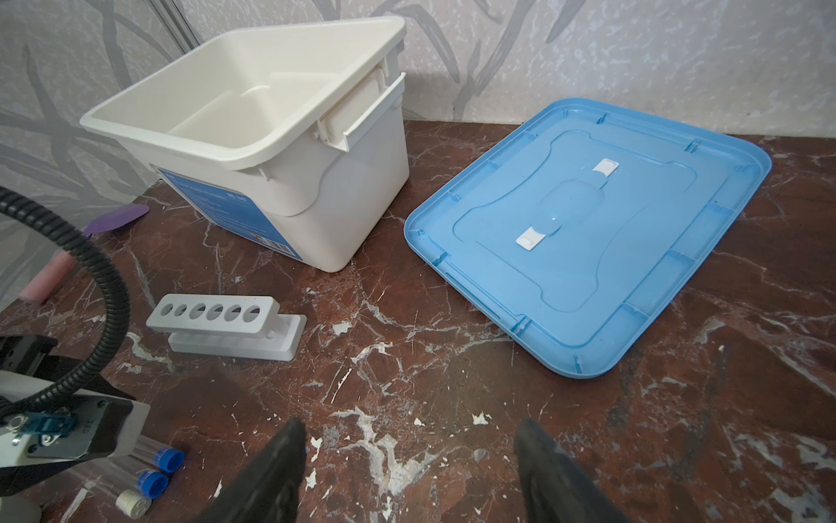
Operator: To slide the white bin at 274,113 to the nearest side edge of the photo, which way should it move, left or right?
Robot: left
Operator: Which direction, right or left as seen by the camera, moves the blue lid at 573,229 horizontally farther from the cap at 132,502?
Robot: right
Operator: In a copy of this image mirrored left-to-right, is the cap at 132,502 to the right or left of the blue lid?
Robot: right
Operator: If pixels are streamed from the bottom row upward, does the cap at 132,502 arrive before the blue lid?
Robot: yes
